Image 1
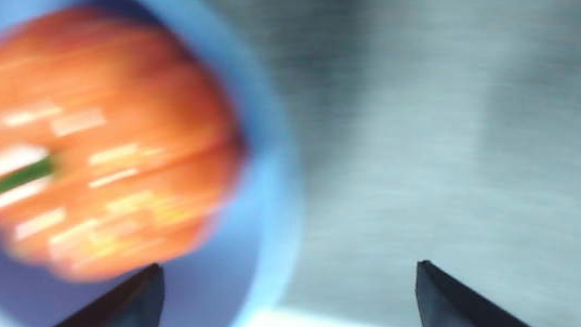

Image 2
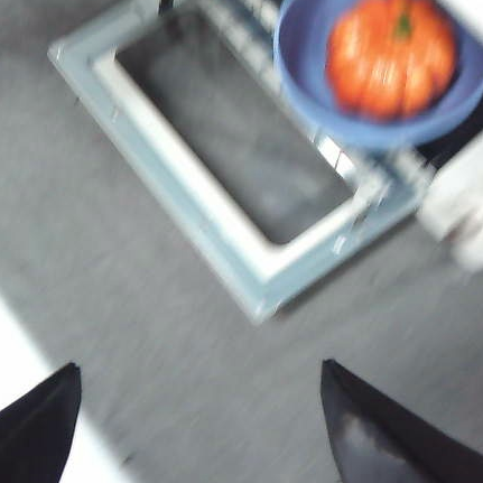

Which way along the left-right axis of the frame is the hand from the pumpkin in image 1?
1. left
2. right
2
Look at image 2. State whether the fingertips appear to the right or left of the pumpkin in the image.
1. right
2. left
2
